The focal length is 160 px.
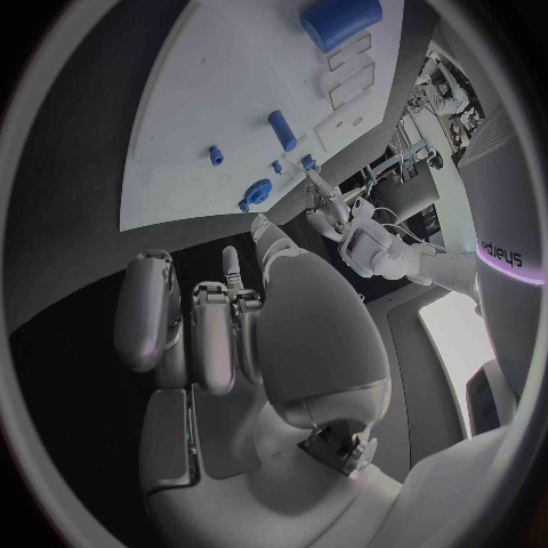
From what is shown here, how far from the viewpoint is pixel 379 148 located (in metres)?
0.437

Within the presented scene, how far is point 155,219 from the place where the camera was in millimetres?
187

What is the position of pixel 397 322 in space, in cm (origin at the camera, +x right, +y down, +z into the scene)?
(169.3, 52.3, 158.9)

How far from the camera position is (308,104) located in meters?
0.151

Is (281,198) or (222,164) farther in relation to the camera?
(281,198)

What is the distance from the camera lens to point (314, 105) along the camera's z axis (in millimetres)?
156

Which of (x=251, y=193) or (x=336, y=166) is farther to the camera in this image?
(x=336, y=166)

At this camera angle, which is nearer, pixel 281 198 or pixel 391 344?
pixel 281 198

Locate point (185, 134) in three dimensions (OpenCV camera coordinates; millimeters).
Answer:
(-73, -97, 100)

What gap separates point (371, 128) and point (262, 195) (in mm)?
308

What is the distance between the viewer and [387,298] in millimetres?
2034

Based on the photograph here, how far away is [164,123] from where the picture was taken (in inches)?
3.11

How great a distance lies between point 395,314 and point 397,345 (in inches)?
20.20

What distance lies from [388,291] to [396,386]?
1509 mm

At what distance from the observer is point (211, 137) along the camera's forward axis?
121 mm

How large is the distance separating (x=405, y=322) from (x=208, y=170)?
7.807 feet

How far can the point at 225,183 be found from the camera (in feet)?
0.738
